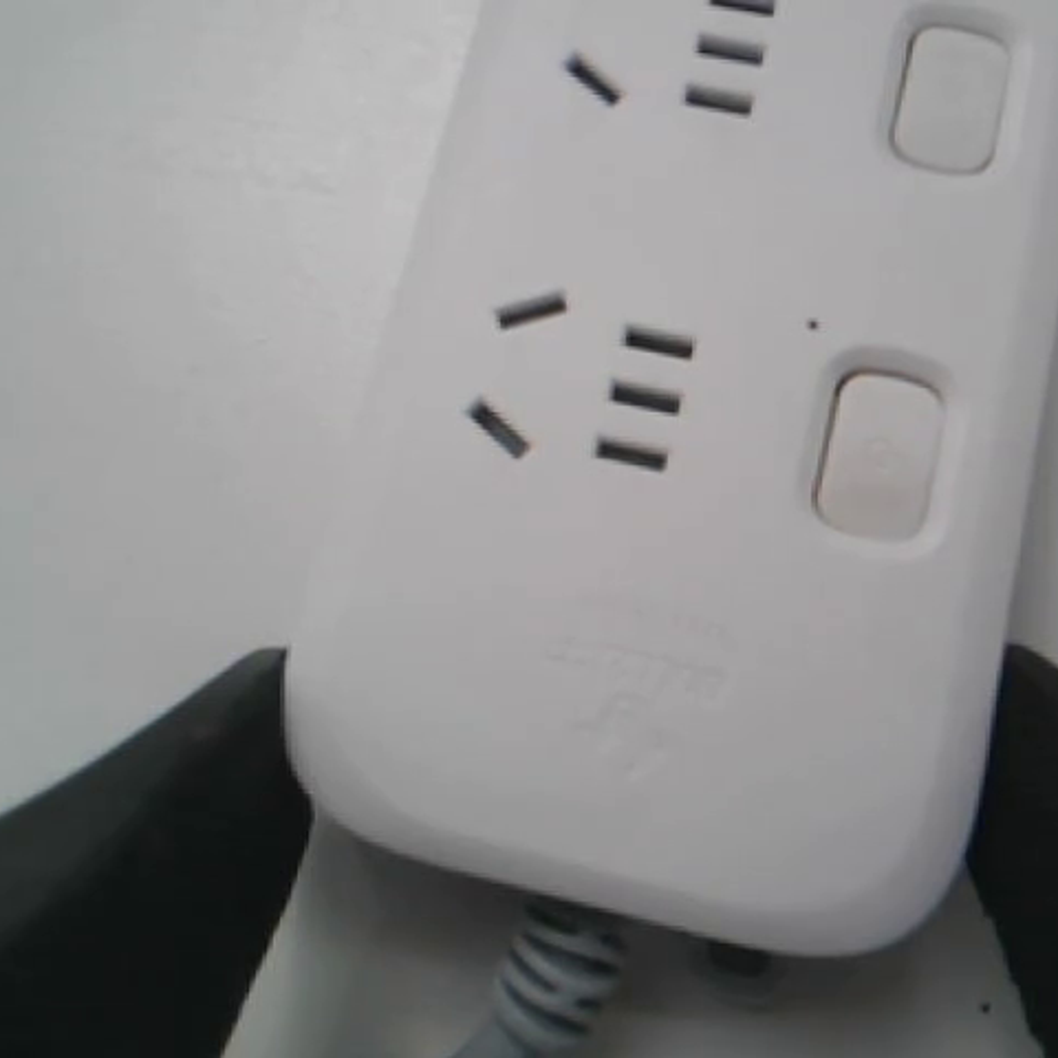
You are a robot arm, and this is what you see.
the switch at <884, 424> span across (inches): 0.4
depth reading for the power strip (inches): 4.2
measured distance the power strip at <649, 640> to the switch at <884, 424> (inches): 1.3
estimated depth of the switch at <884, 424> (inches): 4.5
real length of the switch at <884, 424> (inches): 0.7
